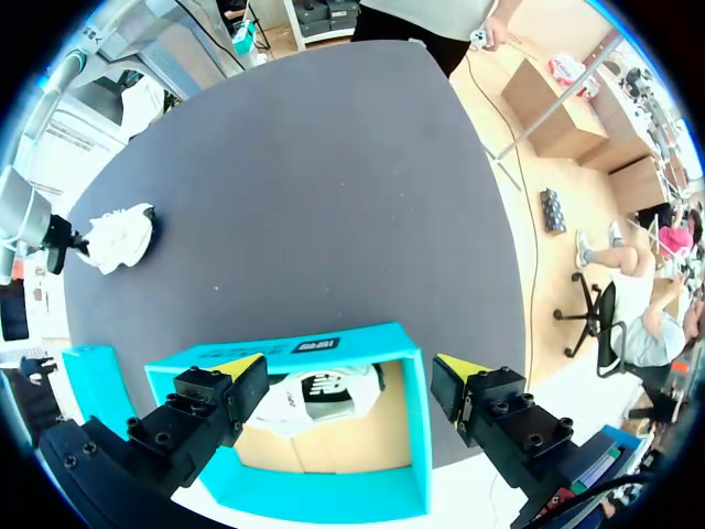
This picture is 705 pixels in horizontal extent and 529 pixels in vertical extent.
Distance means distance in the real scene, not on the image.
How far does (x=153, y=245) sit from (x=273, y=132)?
1.154 feet

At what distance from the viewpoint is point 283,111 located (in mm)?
368

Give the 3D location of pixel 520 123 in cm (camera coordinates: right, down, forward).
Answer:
(119.5, -102.7, 106.8)

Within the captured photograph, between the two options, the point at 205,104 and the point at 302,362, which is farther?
the point at 205,104

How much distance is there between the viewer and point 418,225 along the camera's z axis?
0.343 meters

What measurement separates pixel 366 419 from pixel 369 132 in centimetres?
48.6

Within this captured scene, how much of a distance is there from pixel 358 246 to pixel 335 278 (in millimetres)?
59

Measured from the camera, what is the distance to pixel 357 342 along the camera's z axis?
262mm

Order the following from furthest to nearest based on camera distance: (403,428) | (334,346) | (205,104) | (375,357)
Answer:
(205,104)
(403,428)
(334,346)
(375,357)

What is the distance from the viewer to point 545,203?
1.013 m

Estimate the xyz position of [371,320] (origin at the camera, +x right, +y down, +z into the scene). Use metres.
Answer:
(0.031, 0.075, 0.340)

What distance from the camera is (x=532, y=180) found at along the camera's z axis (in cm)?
106.2

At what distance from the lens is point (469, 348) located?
12.96 inches

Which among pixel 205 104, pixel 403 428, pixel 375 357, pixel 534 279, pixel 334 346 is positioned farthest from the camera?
pixel 534 279

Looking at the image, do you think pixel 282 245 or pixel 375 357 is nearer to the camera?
pixel 375 357

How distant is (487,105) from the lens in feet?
3.565

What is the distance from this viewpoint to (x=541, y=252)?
3.411 feet

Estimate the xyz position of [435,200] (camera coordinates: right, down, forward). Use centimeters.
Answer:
(13.5, -11.1, 34.4)

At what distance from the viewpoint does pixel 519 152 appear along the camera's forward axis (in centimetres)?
107.6

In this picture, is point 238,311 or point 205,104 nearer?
point 238,311

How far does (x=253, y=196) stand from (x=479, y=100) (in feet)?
5.361

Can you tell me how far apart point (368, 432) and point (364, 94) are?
0.620m

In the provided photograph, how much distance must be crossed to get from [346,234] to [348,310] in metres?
0.114
